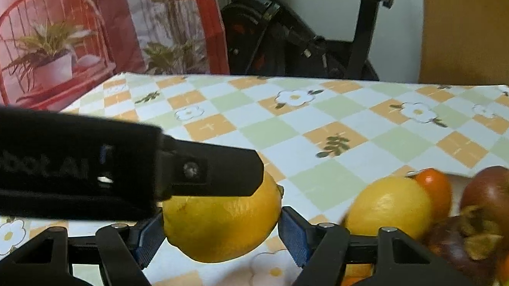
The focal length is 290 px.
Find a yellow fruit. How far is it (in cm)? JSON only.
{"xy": [211, 228], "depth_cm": 11.4}
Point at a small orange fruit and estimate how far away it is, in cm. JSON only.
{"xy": [433, 180], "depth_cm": 17.1}
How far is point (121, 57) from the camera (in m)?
0.975
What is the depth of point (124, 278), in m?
0.062
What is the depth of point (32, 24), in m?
0.717
